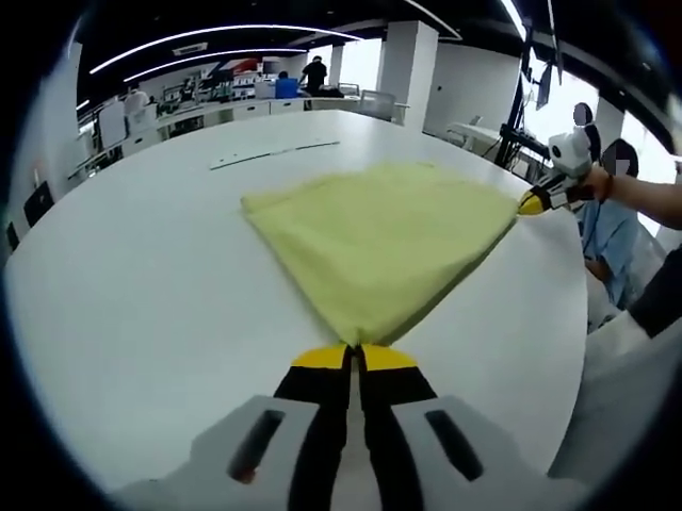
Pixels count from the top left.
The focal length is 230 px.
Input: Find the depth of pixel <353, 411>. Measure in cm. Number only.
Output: 9.9
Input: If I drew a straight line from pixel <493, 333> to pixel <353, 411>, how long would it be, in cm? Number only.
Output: 12.0
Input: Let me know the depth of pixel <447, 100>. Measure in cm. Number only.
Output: 393.3
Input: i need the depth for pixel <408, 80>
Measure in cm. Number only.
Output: 329.5
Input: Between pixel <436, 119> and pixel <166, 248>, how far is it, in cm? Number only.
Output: 561.3
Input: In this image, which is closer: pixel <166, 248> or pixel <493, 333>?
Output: pixel <493, 333>
